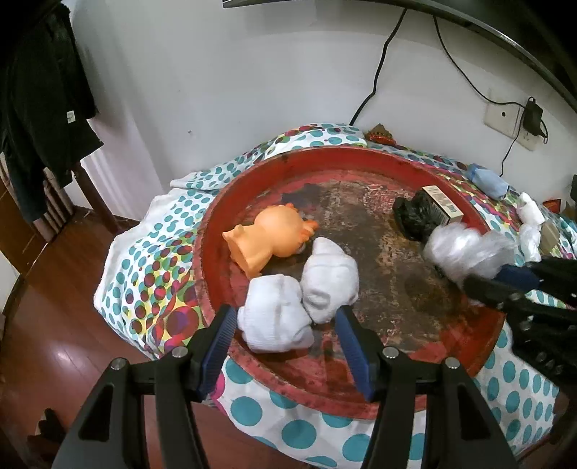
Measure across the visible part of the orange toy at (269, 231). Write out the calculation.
Physical size ≈ 4.6 cm
Edge pixels: (259, 213), (284, 257)
Apparent size = √((284 - 259)² + (257 - 213)²) = 51 px
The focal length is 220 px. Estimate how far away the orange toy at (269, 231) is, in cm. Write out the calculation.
Depth = focal length × physical size / apparent size = 220 × 4.6 / 51 = 19.8 cm
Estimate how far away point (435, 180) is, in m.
0.246
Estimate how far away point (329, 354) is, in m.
0.156
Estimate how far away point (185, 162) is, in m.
0.641
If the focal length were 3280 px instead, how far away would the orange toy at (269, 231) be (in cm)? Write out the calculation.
Depth = focal length × physical size / apparent size = 3280 × 4.6 / 51 = 295.8 cm
